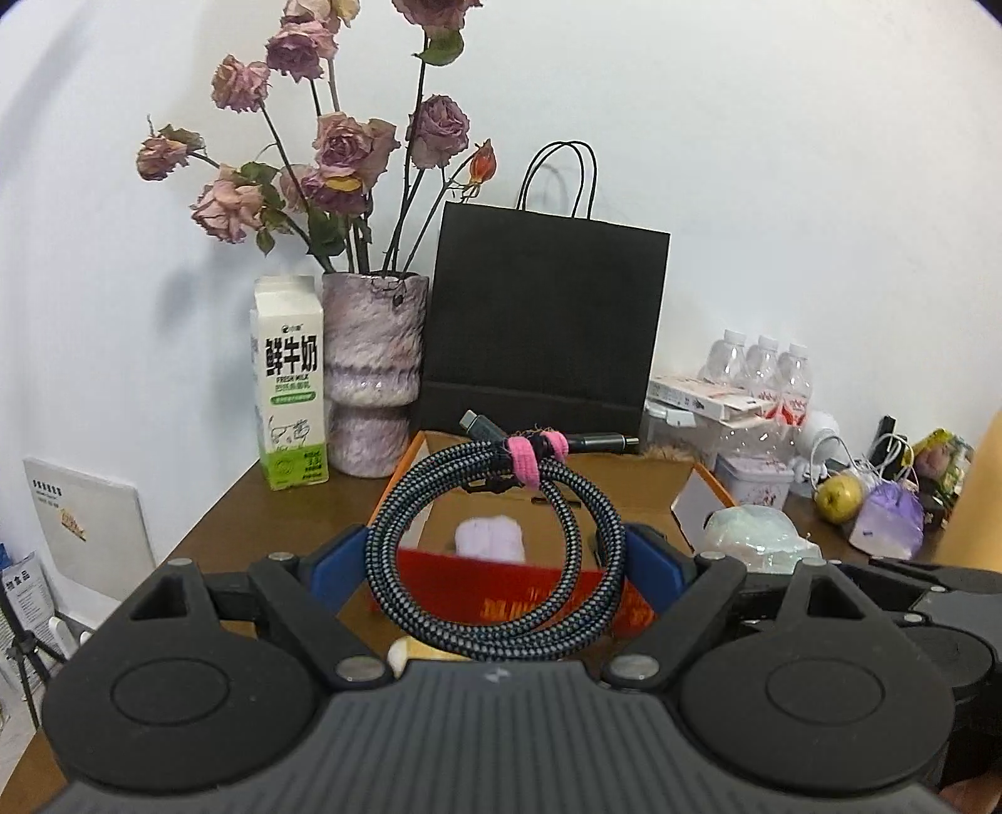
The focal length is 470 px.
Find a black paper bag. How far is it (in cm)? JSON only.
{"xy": [544, 309], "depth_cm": 49.3}
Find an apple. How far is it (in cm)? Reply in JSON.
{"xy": [840, 496], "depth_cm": 50.5}
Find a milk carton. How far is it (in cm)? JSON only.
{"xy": [287, 317], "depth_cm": 43.8}
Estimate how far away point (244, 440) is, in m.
0.648
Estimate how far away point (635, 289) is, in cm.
47.6
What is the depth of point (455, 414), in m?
0.523
